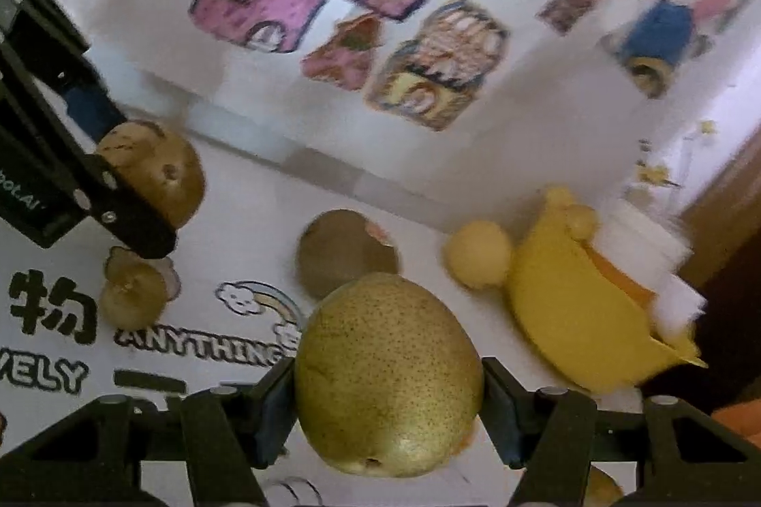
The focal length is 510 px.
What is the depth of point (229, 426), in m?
0.08
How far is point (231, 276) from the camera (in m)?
0.26
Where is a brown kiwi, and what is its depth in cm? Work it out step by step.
Pixel: (343, 246)
Edges: (296, 264), (386, 235)
Span in the image = √((386 − 296)² + (264 − 235)²) = 95 px
Actual span ≈ 5.4 cm
Distance from the camera = focal length × actual span / span in the image = 510 × 5.4 / 95 = 29.0 cm
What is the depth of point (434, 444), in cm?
11.4
